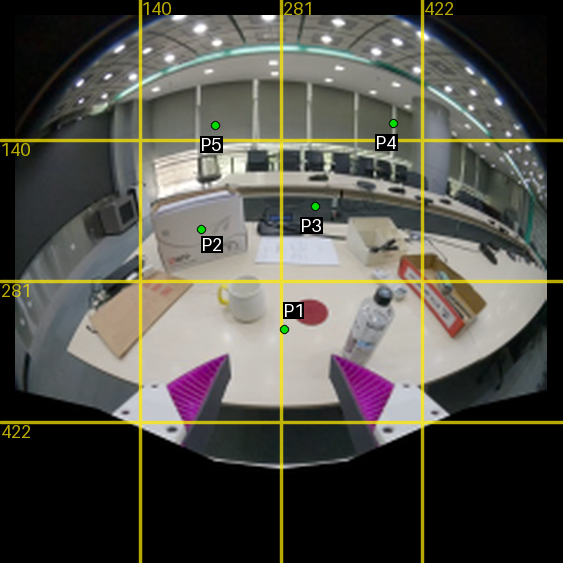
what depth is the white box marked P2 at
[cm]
about 64.7 cm
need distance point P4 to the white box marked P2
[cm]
about 657.3 cm
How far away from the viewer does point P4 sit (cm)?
about 398.0 cm
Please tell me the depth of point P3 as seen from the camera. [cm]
about 273.7 cm
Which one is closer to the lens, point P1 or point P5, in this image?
point P1
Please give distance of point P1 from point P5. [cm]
about 526.7 cm
